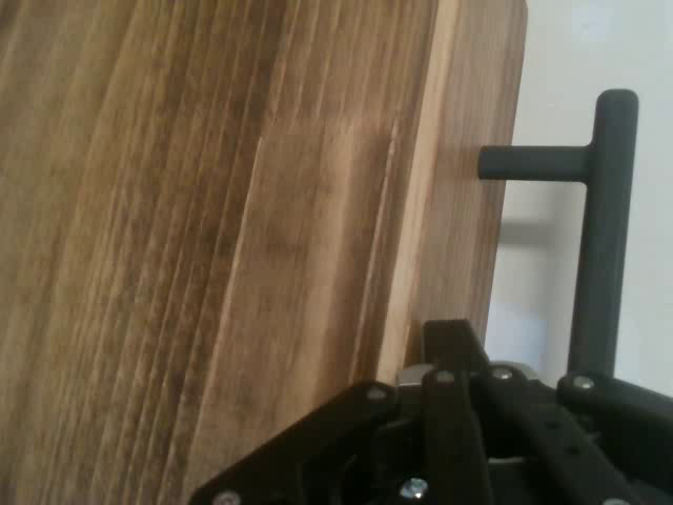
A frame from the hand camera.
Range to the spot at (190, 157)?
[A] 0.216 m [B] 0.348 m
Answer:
A
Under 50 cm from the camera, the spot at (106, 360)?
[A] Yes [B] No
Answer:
A
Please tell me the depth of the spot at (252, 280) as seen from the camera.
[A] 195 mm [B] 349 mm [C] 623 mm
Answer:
A
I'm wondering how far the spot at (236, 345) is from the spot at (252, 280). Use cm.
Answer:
2.0 cm
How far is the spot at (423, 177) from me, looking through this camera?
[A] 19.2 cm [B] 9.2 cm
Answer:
A
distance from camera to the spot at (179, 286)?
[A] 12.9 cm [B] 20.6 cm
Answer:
B
